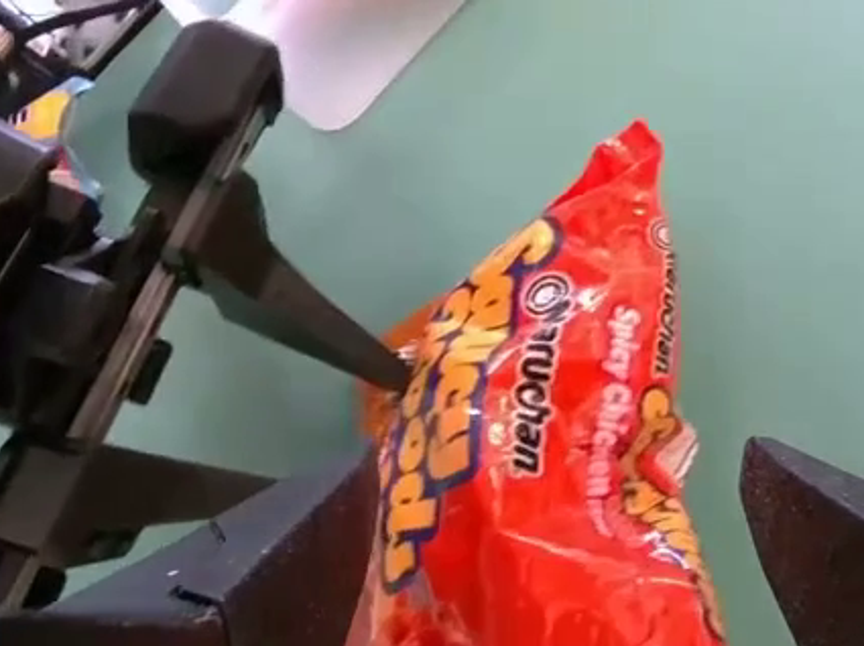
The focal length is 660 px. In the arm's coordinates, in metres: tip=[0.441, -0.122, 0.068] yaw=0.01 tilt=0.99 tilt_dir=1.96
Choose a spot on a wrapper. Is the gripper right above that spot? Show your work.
Wrapper: pixel (539, 506)
Going straight down, the gripper lands at: (621, 510)
Error right in the image: about -0.014 m
Error up in the image: about 0.001 m
Image right, in the arm's axes = (cos(yaw), sin(yaw)) = (cos(0.01), sin(0.01)) = (1.000, 0.010)
Image up, in the arm's axes = (-sin(yaw), cos(yaw)) = (-0.010, 1.000)
Move = error right * image right + error up * image up = -0.014 * (1.000, 0.010) + 0.001 * (-0.010, 1.000) = (-0.014, 0.001) m
Target = tip + move = (0.441, -0.122) + (-0.014, 0.001) = (0.427, -0.121) m
Distance to move = sqrt((-0.014)^2 + 0.001^2) = 0.014 m
Lined up (within 0.02 m)? 0.014 < 0.02, so yes
